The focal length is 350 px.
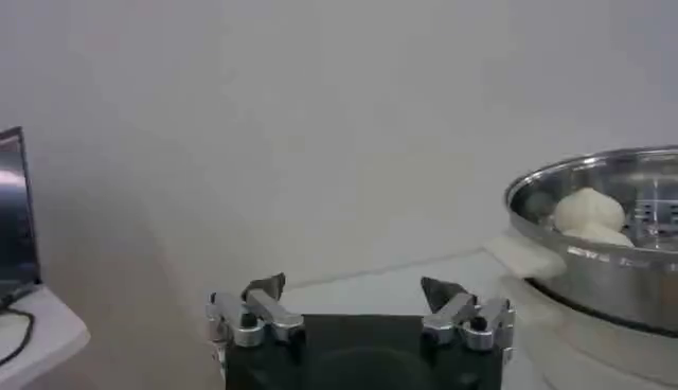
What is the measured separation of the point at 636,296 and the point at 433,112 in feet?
1.51

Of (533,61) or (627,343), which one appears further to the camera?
(533,61)

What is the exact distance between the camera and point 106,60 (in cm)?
65.4

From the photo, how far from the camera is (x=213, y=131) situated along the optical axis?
27.17 inches

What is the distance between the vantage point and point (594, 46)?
0.62 meters

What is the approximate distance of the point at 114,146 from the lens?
2.316 feet

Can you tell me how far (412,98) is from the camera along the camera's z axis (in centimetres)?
65.6

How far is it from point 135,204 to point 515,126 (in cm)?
79.1

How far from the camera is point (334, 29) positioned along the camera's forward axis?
62.2 centimetres

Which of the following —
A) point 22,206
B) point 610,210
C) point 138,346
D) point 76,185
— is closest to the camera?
point 610,210

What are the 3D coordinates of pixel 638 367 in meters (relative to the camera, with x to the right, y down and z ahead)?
(0.256, 0.146, 0.296)

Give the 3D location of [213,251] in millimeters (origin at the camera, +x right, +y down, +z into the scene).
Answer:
(-273, 125, 773)

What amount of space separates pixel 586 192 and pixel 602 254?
189 mm

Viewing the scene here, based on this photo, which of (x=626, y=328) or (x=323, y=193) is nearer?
(x=626, y=328)

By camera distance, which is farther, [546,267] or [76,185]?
[76,185]

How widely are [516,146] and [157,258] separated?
79.6 cm

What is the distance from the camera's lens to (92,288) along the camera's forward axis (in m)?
0.81

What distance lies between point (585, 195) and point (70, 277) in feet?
3.34

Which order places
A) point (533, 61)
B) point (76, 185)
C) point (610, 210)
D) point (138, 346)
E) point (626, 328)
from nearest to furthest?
point (626, 328)
point (610, 210)
point (533, 61)
point (76, 185)
point (138, 346)

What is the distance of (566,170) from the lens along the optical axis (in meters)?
0.47

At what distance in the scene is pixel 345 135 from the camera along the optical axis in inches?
26.85

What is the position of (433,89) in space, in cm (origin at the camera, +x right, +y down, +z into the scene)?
(18.1, -19.7, 65.1)

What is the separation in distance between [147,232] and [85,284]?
0.22m
